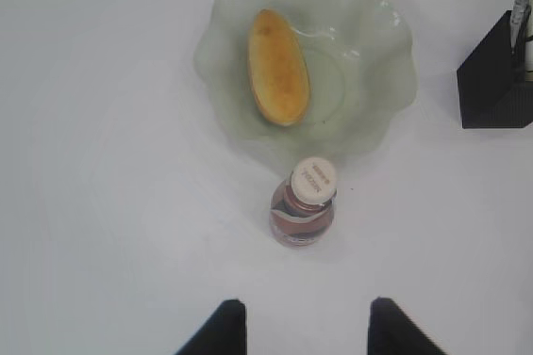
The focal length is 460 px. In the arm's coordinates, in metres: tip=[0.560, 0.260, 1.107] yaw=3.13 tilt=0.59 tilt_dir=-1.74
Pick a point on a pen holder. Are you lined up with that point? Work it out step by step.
Pen holder: pixel (511, 89)
Spot straight below the gripper: (266, 318)
Offset right in the picture: about 0.216 m
Offset up in the picture: about 0.208 m
Picture right, in the arm's axes = (cos(yaw), sin(yaw)) = (cos(3.13), sin(3.13)) = (-1.000, 0.012)
Picture up, in the arm's axes = (-sin(yaw), cos(yaw)) = (-0.012, -1.000)
Move = offset right * picture right + offset up * picture up = 0.216 * (-1.000, 0.012) + 0.208 * (-0.012, -1.000) = (-0.218, -0.205) m
New position = tip + move = (0.560, 0.260) + (-0.218, -0.205) = (0.342, 0.055) m
Distance to move = sqrt((-0.218)^2 + (-0.205)^2) = 0.299 m
Lined up (within 0.02 m)? 0.299 >= 0.02, so no
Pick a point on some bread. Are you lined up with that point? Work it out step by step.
Bread: pixel (277, 66)
Spot straight below the gripper: (266, 318)
Offset right in the picture: about 0.003 m
Offset up in the picture: about 0.234 m
Picture right, in the arm's axes = (cos(yaw), sin(yaw)) = (cos(3.13), sin(3.13)) = (-1.000, 0.012)
Picture up, in the arm's axes = (-sin(yaw), cos(yaw)) = (-0.012, -1.000)
Move = offset right * picture right + offset up * picture up = 0.003 * (-1.000, 0.012) + 0.234 * (-0.012, -1.000) = (-0.006, -0.234) m
New position = tip + move = (0.560, 0.260) + (-0.006, -0.234) = (0.554, 0.026) m
Distance to move = sqrt((-0.006)^2 + (-0.234)^2) = 0.234 m
Lined up (within 0.02 m)? 0.234 >= 0.02, so no
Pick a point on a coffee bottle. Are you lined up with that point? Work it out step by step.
Coffee bottle: pixel (304, 200)
Spot straight below the gripper: (266, 318)
Offset right in the picture: about 0.019 m
Offset up in the picture: about 0.081 m
Picture right, in the arm's axes = (cos(yaw), sin(yaw)) = (cos(3.13), sin(3.13)) = (-1.000, 0.012)
Picture up, in the arm's axes = (-sin(yaw), cos(yaw)) = (-0.012, -1.000)
Move = offset right * picture right + offset up * picture up = 0.019 * (-1.000, 0.012) + 0.081 * (-0.012, -1.000) = (-0.020, -0.081) m
New position = tip + move = (0.560, 0.260) + (-0.020, -0.081) = (0.540, 0.179) m
Distance to move = sqrt((-0.020)^2 + (-0.081)^2) = 0.083 m
Lined up (within 0.02 m)? 0.083 >= 0.02, so no
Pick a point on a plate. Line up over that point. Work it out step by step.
Plate: pixel (379, 85)
Spot straight below the gripper: (266, 318)
Offset right in the picture: about 0.112 m
Offset up in the picture: about 0.240 m
Picture right, in the arm's axes = (cos(yaw), sin(yaw)) = (cos(3.13), sin(3.13)) = (-1.000, 0.012)
Picture up, in the arm's axes = (-sin(yaw), cos(yaw)) = (-0.012, -1.000)
Move = offset right * picture right + offset up * picture up = 0.112 * (-1.000, 0.012) + 0.240 * (-0.012, -1.000) = (-0.115, -0.239) m
New position = tip + move = (0.560, 0.260) + (-0.115, -0.239) = (0.445, 0.021) m
Distance to move = sqrt((-0.115)^2 + (-0.239)^2) = 0.265 m
Lined up to begin with (within 0.02 m)? 0.265 >= 0.02, so no
